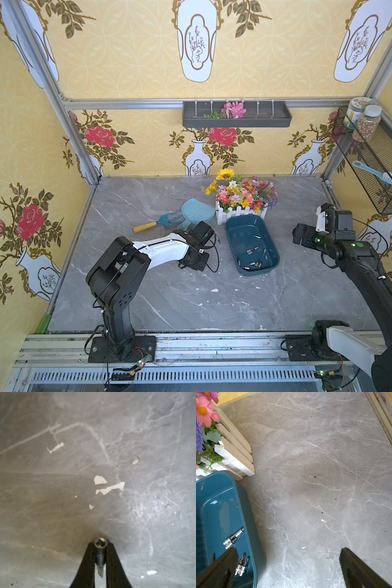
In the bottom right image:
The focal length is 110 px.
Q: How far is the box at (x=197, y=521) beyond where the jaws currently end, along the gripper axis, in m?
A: 0.159
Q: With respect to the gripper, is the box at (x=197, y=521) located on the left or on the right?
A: left
